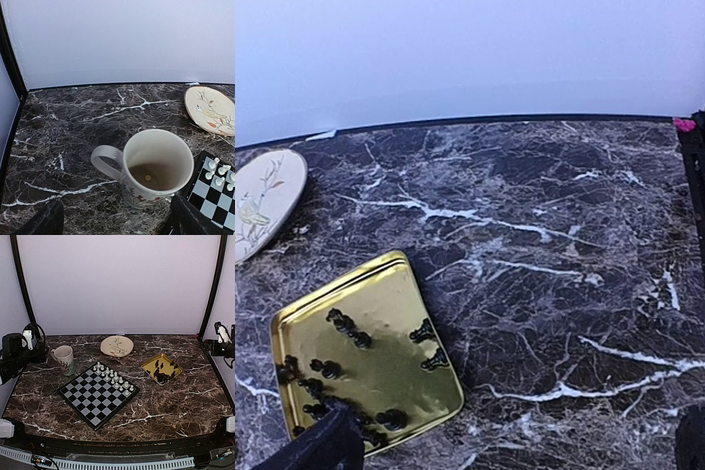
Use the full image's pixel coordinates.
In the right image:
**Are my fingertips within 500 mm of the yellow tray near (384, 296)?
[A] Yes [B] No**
[A]

